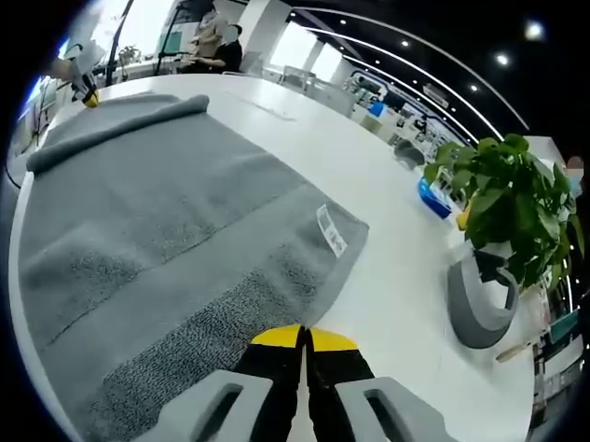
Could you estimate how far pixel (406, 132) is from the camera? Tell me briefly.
Pixel (406, 132) has a depth from the camera of 253.0 centimeters.

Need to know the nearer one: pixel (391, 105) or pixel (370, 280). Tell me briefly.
Of the two, pixel (391, 105) and pixel (370, 280), the one nearest the camera is pixel (370, 280).

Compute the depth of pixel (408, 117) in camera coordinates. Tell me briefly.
In camera coordinates, pixel (408, 117) has a depth of 421.0 centimeters.

